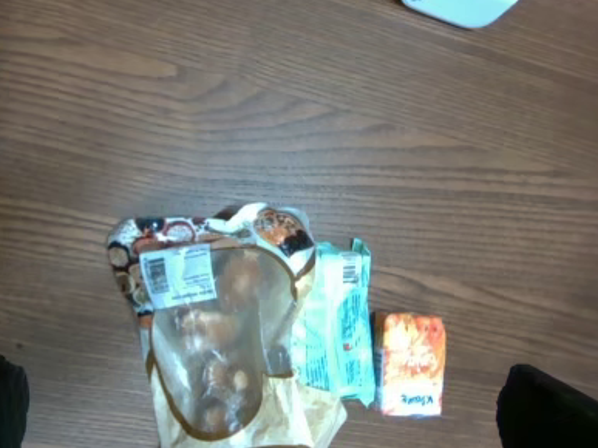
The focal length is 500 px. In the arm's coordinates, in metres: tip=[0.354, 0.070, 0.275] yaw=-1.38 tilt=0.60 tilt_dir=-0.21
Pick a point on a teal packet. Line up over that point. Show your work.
Teal packet: at (329, 336)
Spot straight below the gripper: (159, 291)
Gap right in the image ~ 0.126 m
Gap up in the image ~ -0.034 m
Image right, in the arm's axes = (cos(yaw), sin(yaw)) = (cos(-1.38), sin(-1.38)) = (0.190, -0.982)
Image up, in the arm's axes = (-sin(yaw), cos(yaw)) = (0.982, 0.190)
Move = gap right * image right + gap up * image up = 0.126 * (0.190, -0.982) + (-0.034) * (0.982, 0.190) = (-0.009, -0.130) m
New position = tip + move = (0.354, 0.070) + (-0.009, -0.130) = (0.345, -0.060) m
Length of the move = sqrt((-0.009)**2 + (-0.130)**2) = 0.130 m
Lined up before the move (within 0.02 m)? 0.130 >= 0.02, so no
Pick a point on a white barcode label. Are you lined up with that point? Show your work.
White barcode label: at (175, 269)
Spot straight below the gripper: (159, 291)
Gap right in the image ~ 0.010 m
Gap up in the image ~ 0.014 m
Image right, in the arm's axes = (cos(yaw), sin(yaw)) = (cos(-1.38), sin(-1.38)) = (0.190, -0.982)
Image up, in the arm's axes = (-sin(yaw), cos(yaw)) = (0.982, 0.190)
Move = gap right * image right + gap up * image up = 0.010 * (0.190, -0.982) + 0.014 * (0.982, 0.190) = (0.016, -0.007) m
New position = tip + move = (0.354, 0.070) + (0.016, -0.007) = (0.370, 0.063) m
Length of the move = sqrt(0.016**2 + (-0.007)**2) = 0.017 m
Lined up (within 0.02 m)? 0.017 < 0.02, so yes
